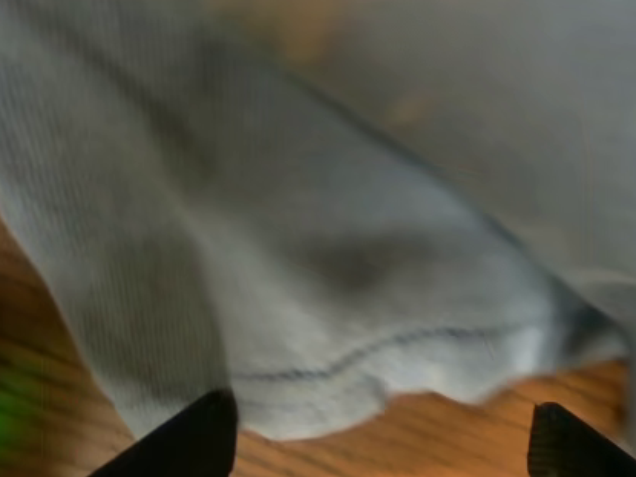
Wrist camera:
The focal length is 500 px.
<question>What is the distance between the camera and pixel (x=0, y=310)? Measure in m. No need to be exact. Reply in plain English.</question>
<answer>Looking through the camera, pixel (x=0, y=310) is about 0.09 meters away.</answer>
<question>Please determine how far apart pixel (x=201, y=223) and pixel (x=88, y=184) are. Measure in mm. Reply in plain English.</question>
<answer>The actual distance between pixel (x=201, y=223) and pixel (x=88, y=184) is close to 17 millimeters.</answer>
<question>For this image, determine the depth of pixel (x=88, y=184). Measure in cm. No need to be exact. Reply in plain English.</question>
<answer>Seen from the camera, pixel (x=88, y=184) lies at a depth of 8 centimeters.</answer>
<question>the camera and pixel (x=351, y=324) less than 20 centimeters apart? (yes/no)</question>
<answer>Yes.</answer>
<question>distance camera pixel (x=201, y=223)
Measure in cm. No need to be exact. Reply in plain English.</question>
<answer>In camera coordinates, pixel (x=201, y=223) has a depth of 8 centimeters.</answer>
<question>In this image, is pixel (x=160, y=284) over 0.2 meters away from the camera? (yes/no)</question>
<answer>No.</answer>
